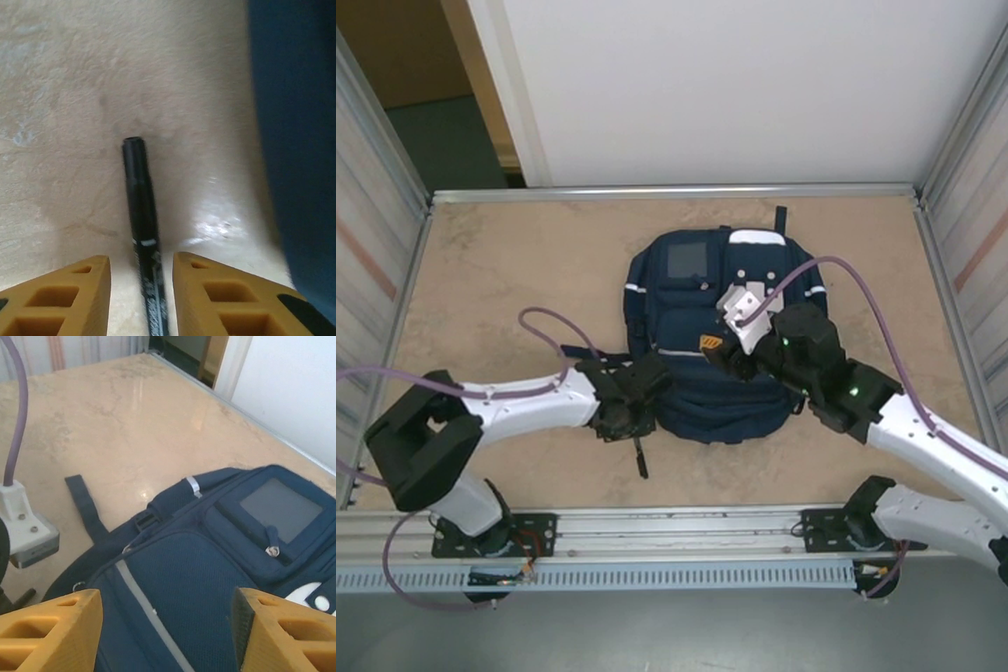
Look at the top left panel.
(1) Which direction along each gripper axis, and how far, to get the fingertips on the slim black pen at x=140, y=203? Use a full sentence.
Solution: In the end effector's own frame, reaching the slim black pen at x=140, y=203 takes a move of 0.000 m to the right, 0.022 m up and 0.006 m forward.
